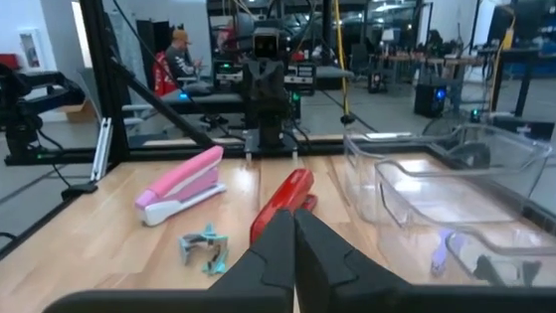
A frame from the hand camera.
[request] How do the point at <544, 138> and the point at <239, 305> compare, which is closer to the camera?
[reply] The point at <239, 305>.
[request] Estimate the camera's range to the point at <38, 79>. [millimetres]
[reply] Approximately 793mm.
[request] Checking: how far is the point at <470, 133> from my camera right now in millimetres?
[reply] Approximately 699mm.
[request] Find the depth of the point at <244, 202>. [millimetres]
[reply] Approximately 542mm.
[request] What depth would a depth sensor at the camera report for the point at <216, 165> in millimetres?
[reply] Approximately 562mm.
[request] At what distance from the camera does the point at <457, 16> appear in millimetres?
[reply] Approximately 4794mm.
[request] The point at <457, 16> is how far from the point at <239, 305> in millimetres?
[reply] Approximately 5772mm.
